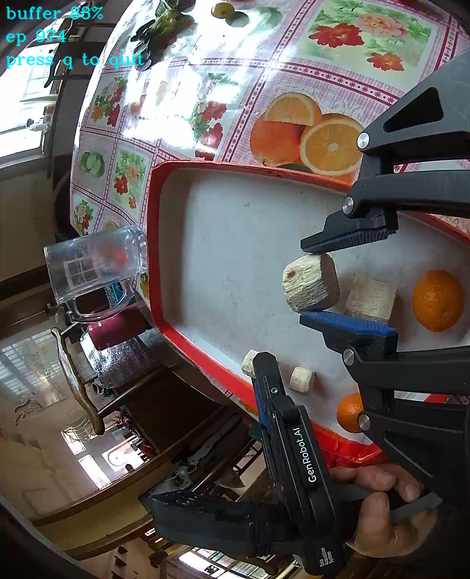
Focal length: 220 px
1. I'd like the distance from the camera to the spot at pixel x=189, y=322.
27.2 cm
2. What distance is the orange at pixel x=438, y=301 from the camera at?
8.4 cm
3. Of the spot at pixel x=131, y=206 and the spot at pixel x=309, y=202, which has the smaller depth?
the spot at pixel x=309, y=202
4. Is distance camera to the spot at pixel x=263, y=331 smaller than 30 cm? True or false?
true
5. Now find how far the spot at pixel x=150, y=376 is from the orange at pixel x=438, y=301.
72.1 cm
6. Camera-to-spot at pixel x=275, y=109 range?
13.0 cm
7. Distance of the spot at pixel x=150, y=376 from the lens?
60.7 cm
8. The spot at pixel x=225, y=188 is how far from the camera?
17.9 cm
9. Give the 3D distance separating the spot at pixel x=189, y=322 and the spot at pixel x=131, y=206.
20.2 cm
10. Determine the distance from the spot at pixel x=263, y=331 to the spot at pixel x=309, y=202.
12.0 cm
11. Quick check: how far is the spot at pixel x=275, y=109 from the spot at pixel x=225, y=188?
8.1 cm
